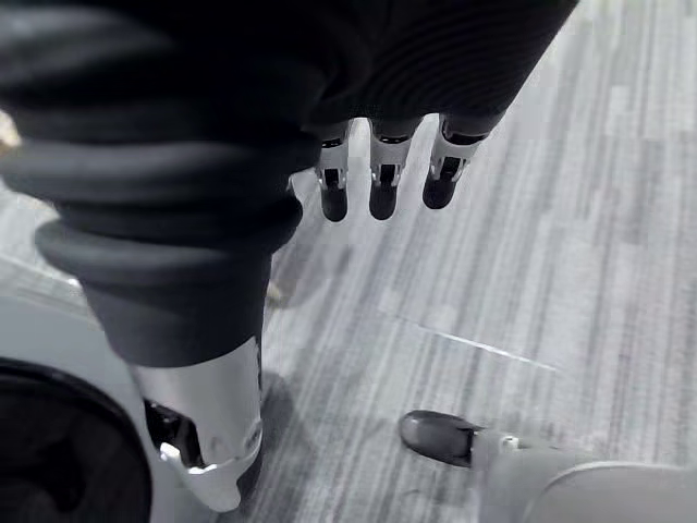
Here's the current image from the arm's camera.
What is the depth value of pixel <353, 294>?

68.2cm

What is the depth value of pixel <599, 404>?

50.2cm

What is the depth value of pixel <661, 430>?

46.8cm

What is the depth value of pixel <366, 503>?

53.4cm

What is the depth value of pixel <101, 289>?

4.5cm

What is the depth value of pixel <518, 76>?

7.3cm

